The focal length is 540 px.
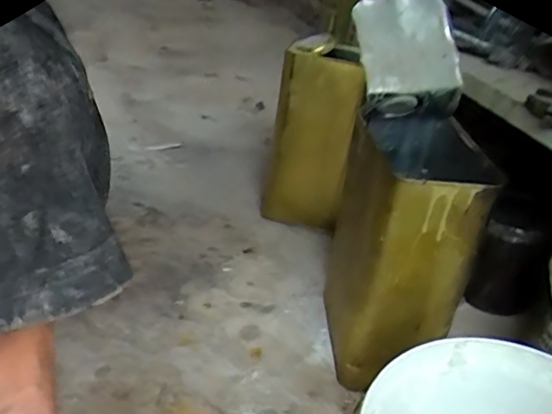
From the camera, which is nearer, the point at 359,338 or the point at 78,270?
the point at 78,270

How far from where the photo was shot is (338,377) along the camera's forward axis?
0.584 metres

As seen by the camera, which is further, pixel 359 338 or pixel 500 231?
pixel 500 231

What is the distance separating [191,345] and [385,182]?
0.302 m

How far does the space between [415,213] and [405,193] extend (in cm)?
2.2

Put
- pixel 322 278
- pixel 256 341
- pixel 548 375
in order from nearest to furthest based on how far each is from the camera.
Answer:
1. pixel 548 375
2. pixel 256 341
3. pixel 322 278

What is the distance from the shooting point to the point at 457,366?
1.369 ft

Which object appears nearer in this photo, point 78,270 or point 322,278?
point 78,270

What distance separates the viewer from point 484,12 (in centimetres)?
87.6

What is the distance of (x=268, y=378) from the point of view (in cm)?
58.3

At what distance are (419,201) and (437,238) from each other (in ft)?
0.143

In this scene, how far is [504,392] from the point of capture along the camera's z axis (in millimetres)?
418

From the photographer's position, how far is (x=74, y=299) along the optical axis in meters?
0.193

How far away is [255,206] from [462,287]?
0.423m

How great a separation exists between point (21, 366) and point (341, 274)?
0.362 meters

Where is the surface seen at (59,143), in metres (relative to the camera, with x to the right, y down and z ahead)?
(-0.076, -0.022, 0.188)

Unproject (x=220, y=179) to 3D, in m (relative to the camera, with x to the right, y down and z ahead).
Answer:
(-0.104, -0.052, 1.000)

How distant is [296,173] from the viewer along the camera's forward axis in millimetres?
885

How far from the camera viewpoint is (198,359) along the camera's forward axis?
602mm

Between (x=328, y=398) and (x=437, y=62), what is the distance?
14.48 inches

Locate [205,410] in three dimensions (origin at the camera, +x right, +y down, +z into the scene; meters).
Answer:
(-0.071, 0.207, 0.546)

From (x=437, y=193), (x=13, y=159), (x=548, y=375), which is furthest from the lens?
(x=437, y=193)

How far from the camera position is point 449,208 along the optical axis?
0.457 meters
